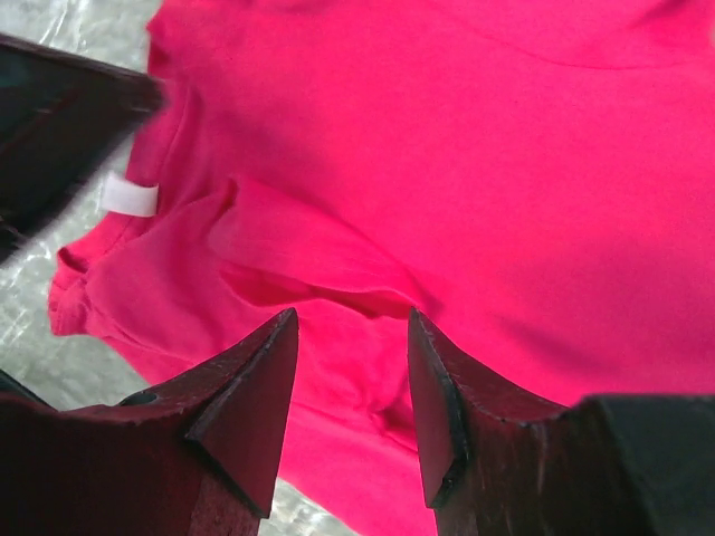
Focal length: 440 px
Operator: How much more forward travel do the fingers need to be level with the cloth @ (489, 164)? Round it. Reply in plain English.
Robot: The forward offset of the cloth @ (489, 164) from the gripper's fingertips along the gripper's pointing direction is 4 in.
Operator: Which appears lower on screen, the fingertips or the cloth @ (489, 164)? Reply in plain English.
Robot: The fingertips are lower in the image.
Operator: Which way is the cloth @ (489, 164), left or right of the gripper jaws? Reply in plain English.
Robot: Measured against the claw, the cloth @ (489, 164) lies right.
